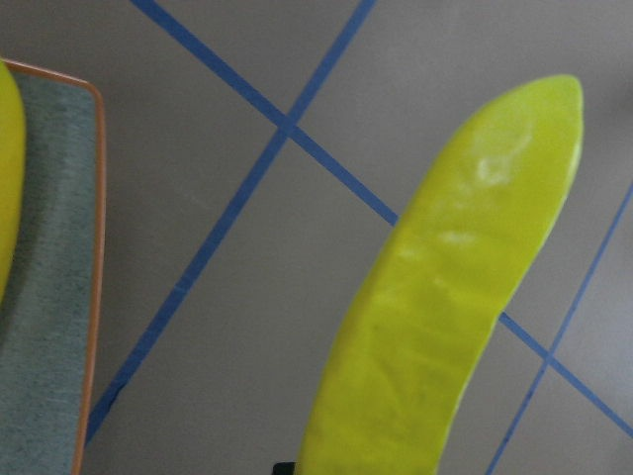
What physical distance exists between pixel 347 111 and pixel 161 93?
0.454ft

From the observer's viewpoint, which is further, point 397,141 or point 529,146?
point 397,141

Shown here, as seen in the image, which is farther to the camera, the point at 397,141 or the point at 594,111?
the point at 594,111

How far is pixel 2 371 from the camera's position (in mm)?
232

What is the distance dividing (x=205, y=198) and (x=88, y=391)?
0.137 meters

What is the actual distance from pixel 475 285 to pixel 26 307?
0.705ft

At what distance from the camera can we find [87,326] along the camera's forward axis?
23.8cm

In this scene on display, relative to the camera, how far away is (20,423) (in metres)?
0.234

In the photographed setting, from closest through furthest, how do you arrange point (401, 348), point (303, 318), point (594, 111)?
point (401, 348) < point (303, 318) < point (594, 111)

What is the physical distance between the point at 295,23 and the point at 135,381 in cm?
27.2

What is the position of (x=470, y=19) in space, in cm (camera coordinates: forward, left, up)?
(39.8, -13.4, 19.1)

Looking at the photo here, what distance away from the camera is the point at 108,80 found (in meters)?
0.276

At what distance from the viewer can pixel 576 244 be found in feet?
1.704

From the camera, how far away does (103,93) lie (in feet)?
0.903

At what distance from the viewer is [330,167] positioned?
356 mm

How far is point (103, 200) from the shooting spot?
0.752 ft

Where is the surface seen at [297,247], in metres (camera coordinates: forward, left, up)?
(0.353, 0.015, -0.007)

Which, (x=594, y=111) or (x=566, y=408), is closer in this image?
(x=594, y=111)

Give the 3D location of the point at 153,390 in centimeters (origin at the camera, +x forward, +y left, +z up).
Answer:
(31.8, 11.3, -10.5)

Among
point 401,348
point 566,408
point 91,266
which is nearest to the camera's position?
point 401,348

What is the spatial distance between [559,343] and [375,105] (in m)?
0.368

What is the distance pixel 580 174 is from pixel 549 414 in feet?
0.927

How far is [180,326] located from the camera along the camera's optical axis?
32.0 centimetres
